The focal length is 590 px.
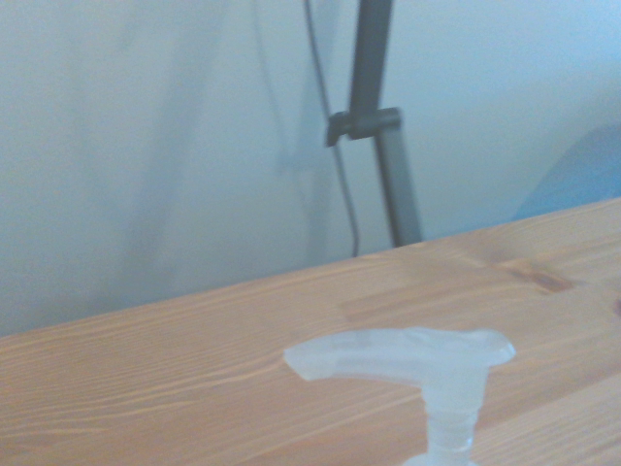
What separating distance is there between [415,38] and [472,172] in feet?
1.026

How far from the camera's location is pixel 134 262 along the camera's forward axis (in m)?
0.815

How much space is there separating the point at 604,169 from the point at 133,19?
96.4 centimetres

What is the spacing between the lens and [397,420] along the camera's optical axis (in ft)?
1.171

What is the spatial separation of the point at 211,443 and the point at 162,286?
1.864 ft

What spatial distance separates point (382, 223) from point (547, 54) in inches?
14.10

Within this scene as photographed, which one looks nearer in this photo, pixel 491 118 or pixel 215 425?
pixel 215 425

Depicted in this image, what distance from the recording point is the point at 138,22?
1.991 feet

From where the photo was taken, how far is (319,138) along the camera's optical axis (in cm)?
81.7

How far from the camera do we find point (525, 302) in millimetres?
487

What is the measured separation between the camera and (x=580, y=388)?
15.39 inches

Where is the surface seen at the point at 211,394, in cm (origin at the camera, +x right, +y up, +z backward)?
(-6.0, -9.7, -35.4)

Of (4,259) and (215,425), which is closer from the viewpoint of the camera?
(215,425)

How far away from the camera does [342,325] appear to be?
1.402ft

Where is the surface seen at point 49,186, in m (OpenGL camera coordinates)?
(-0.302, 0.053, -0.684)

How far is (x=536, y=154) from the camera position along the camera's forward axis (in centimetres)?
105.5

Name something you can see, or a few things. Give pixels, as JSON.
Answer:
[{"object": "white pump nozzle", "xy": [400, 354]}]

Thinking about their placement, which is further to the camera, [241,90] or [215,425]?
[241,90]
